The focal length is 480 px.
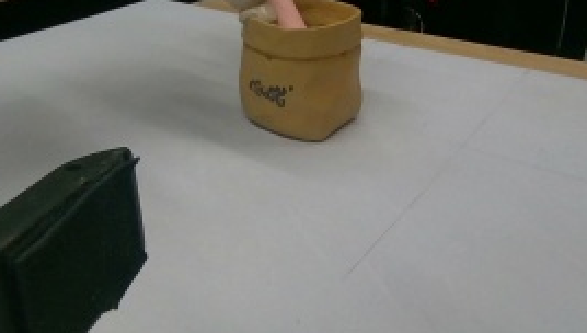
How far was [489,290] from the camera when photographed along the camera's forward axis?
0.199 meters

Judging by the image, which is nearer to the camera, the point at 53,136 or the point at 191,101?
the point at 53,136

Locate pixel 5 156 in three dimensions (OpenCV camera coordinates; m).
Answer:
(-0.189, -0.007, 0.329)

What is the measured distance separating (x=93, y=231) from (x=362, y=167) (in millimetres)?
223

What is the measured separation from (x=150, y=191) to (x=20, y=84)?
23.5cm

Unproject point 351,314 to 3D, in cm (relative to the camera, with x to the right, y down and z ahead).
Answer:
(2.4, 6.1, 19.6)

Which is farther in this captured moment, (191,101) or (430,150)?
(191,101)

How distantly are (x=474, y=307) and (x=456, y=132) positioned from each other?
0.148 m

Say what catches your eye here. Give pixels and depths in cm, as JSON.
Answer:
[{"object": "cup", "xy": [303, 69], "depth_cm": 28.8}]

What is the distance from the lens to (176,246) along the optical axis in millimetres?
241

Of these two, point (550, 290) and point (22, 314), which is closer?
point (22, 314)

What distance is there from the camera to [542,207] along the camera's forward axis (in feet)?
0.791

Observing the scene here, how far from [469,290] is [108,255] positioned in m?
0.166

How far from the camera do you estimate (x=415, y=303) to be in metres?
0.198

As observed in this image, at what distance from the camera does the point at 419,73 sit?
0.401 metres

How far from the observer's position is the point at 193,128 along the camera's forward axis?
344 mm

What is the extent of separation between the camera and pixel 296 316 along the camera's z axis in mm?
198

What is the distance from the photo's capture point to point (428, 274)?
210mm
